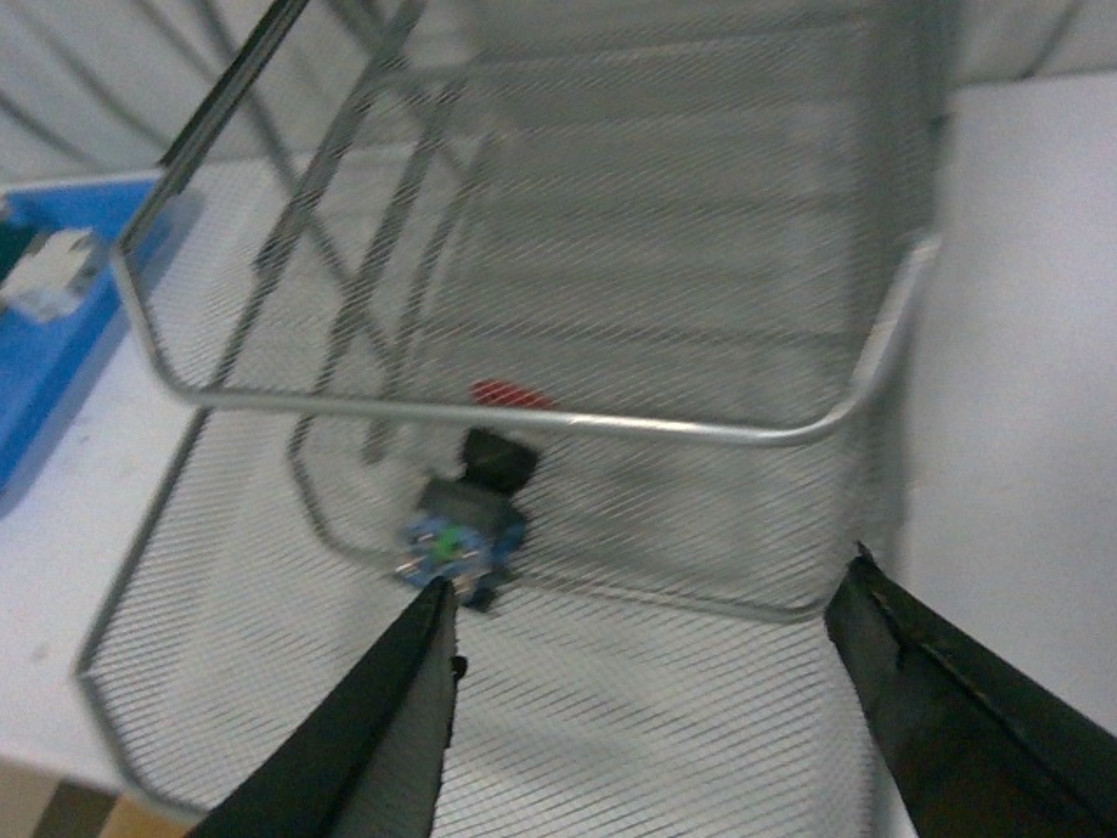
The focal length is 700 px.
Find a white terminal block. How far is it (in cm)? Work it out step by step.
Location: (47, 283)
Edges: (25, 315), (89, 229)
Size in pixels = sqrt((89 - 25)^2 + (315 - 229)^2) = 107 px
Actual size: about 8.7 cm
Distance from the camera = focal length * actual size / size in pixels = 700 * 8.7 / 107 = 56.9 cm
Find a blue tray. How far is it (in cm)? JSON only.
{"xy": [47, 376], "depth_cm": 51.1}
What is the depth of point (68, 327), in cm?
52.8
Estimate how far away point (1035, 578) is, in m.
0.291
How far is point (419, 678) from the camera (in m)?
0.083
